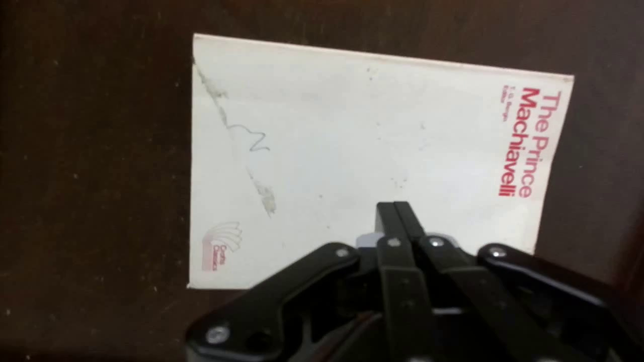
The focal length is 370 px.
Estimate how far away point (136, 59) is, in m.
0.166
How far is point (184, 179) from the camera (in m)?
0.183
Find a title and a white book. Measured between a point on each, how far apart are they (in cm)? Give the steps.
Title: at (526, 146), depth: about 20.3 cm
White book: at (336, 131), depth: about 18.7 cm
Gap across the image: about 10.5 cm
Depth gap = 20.3 - 18.7 = 1.6 cm
Straight-line distance = sqrt(gap across the image^2 + depth gap^2) = sqrt(10.5^2 + 1.6^2) = 10.6 cm
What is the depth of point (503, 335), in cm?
7.8
